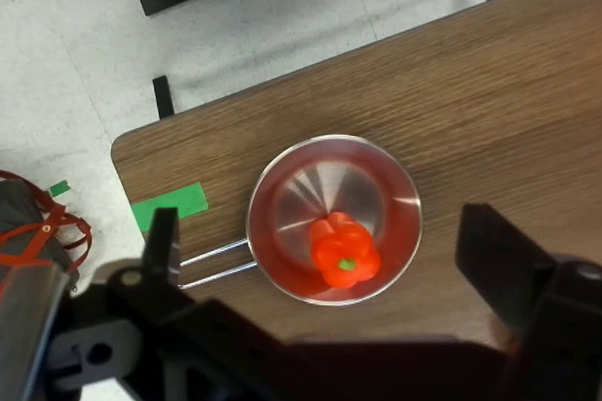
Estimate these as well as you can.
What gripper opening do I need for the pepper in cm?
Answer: 5 cm
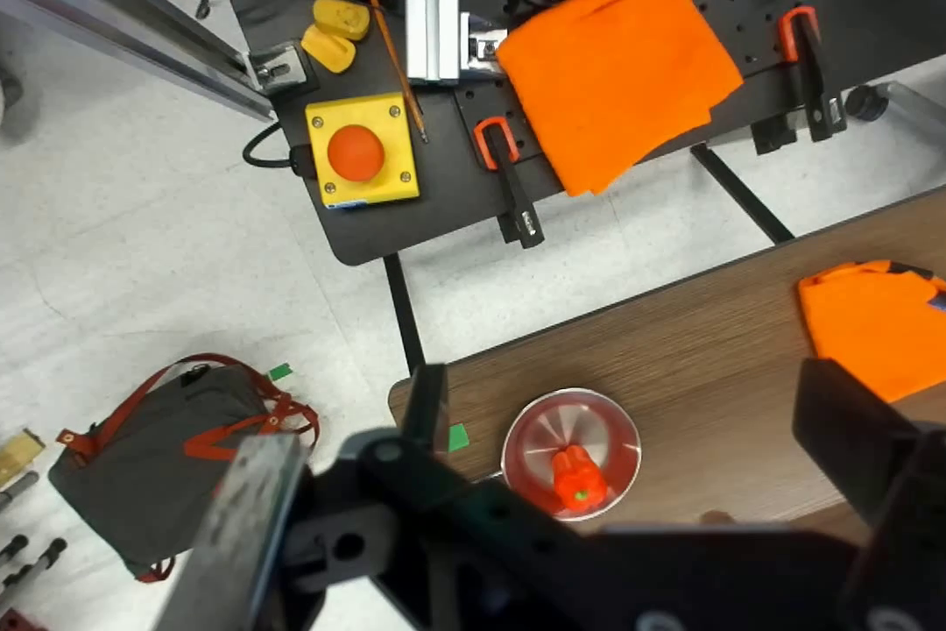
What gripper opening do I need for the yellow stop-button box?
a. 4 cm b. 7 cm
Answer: b
